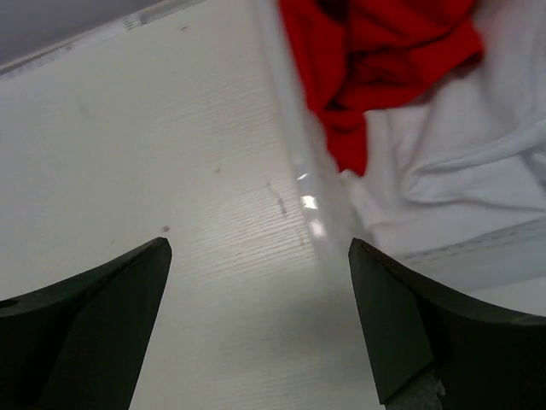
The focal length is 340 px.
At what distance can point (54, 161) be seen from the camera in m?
0.34

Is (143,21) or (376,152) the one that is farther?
(143,21)

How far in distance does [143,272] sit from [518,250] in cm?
28.0

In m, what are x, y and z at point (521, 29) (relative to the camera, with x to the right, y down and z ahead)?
(0.142, -0.103, 0.189)

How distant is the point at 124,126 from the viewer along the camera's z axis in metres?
0.33

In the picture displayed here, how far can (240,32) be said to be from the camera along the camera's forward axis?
32.5 centimetres

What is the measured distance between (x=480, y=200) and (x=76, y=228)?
1.131 feet

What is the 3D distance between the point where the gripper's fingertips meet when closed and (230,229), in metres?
0.16

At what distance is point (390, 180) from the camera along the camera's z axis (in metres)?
0.24

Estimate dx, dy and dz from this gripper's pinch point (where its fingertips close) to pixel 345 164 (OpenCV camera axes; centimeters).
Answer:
(6.2, -5.1, 10.6)

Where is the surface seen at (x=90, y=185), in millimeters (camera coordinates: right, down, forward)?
(-182, -24, 330)

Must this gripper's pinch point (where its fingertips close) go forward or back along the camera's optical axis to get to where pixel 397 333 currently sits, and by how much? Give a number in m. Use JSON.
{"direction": "back", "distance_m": 0.055}

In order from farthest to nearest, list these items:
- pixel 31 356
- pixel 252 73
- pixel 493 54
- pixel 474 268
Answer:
pixel 252 73
pixel 474 268
pixel 493 54
pixel 31 356

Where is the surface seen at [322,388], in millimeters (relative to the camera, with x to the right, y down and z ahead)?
(41, 146, 273)

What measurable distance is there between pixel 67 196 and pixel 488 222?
36.2 cm

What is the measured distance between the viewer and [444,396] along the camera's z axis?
7.3cm

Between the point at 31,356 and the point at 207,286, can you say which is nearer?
the point at 31,356

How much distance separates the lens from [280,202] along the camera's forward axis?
0.30 metres

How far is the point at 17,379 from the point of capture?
0.06 meters

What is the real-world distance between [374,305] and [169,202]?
9.58 inches

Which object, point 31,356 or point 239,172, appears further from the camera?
point 239,172

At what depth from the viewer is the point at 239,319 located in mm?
291

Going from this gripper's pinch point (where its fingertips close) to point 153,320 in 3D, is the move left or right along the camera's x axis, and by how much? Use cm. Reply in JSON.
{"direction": "left", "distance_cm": 4.1}

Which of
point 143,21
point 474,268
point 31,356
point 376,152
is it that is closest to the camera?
point 31,356

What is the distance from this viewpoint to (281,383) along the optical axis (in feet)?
0.91

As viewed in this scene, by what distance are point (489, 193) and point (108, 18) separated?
39.9cm

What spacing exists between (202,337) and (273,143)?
184mm
